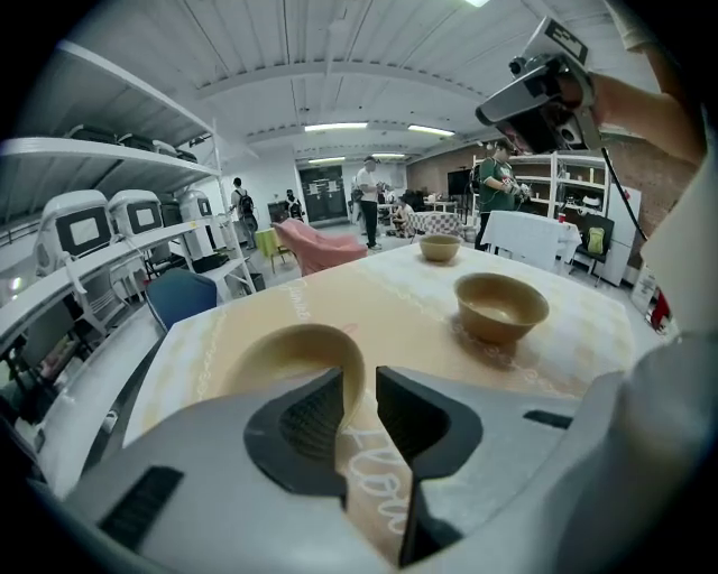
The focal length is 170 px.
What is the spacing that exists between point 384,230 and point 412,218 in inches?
88.92

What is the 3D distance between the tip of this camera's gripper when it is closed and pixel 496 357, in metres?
0.149

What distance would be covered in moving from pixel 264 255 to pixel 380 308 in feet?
9.661

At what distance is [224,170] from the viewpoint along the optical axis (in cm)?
352.3

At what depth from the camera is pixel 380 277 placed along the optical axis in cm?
35.5

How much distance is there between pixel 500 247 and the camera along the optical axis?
1580 millimetres

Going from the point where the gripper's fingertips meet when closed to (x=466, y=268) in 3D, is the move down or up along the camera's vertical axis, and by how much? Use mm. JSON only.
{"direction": "up", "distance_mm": 91}

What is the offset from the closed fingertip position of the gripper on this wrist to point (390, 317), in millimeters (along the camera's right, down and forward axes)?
(34, -6, 127)

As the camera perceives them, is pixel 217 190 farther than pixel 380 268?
Yes

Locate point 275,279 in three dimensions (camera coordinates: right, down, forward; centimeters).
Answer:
(-134.3, -8.2, 248.9)

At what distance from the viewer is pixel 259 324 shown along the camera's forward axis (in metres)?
0.250

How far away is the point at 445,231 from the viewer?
2.489m

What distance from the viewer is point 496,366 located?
141 mm

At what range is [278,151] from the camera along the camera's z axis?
3783mm

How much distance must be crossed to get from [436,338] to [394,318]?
64mm

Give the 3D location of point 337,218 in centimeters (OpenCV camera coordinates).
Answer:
(-88.4, -245.2, 592.7)

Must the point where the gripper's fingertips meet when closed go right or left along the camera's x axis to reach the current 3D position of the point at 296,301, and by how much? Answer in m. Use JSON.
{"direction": "left", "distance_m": 0.129}

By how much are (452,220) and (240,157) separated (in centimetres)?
560.5

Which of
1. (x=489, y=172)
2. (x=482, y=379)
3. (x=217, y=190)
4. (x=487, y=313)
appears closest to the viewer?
(x=482, y=379)

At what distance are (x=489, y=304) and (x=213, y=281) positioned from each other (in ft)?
4.031

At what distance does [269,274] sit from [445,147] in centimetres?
601.8

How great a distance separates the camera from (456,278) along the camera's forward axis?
12.47 inches

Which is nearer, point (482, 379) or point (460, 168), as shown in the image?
point (482, 379)

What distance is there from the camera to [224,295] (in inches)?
66.63

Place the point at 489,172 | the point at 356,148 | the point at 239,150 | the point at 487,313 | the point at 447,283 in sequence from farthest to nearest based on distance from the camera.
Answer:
1. the point at 356,148
2. the point at 239,150
3. the point at 489,172
4. the point at 447,283
5. the point at 487,313

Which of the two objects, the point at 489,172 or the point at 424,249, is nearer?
the point at 424,249

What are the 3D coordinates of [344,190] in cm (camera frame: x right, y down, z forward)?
(-58.2, -338.5, 556.2)
